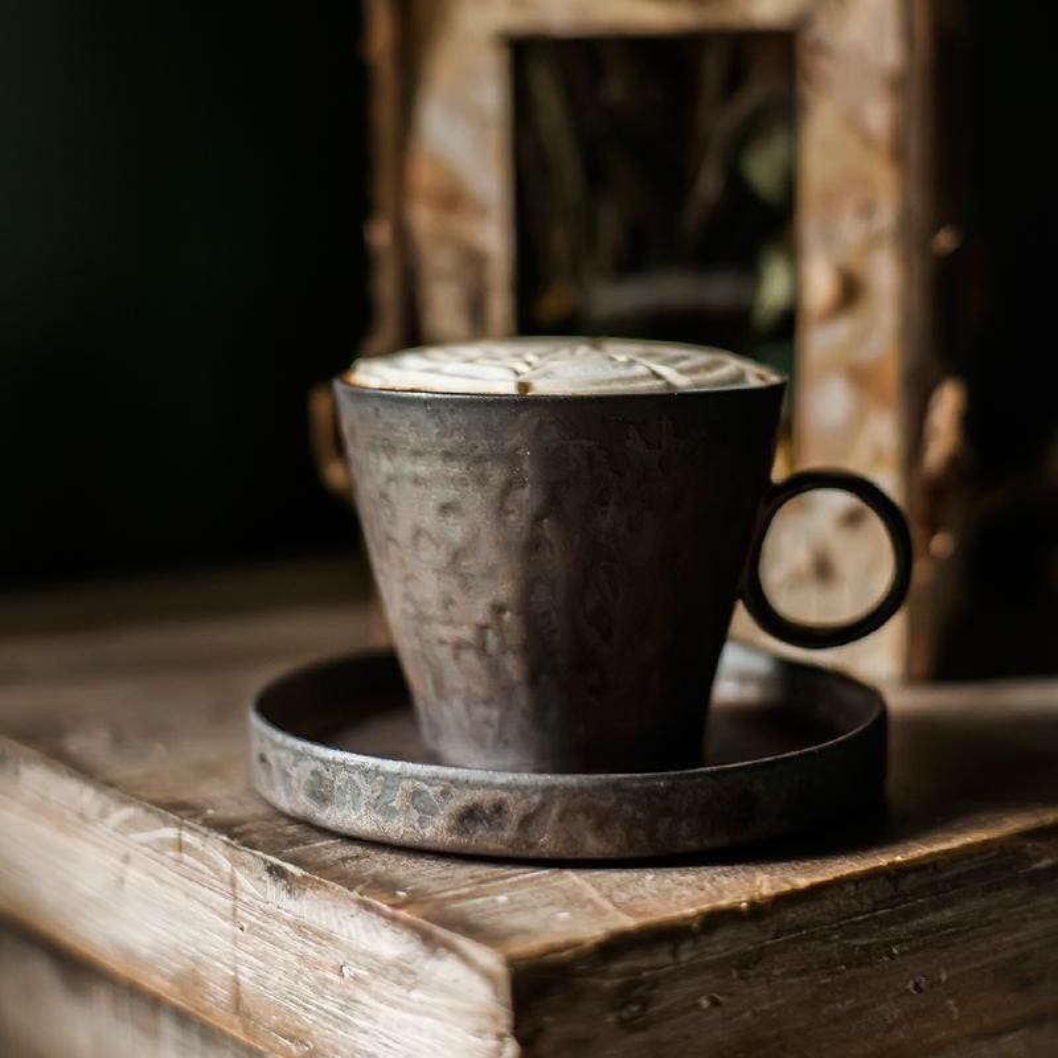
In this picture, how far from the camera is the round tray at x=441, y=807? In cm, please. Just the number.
47.5
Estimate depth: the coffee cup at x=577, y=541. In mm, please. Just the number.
482
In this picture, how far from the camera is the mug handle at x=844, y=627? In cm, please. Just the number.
51.3
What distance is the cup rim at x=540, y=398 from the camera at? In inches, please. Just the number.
18.6
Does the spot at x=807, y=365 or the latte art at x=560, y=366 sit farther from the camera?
spot at x=807, y=365
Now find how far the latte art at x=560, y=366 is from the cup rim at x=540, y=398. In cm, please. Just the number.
1.9
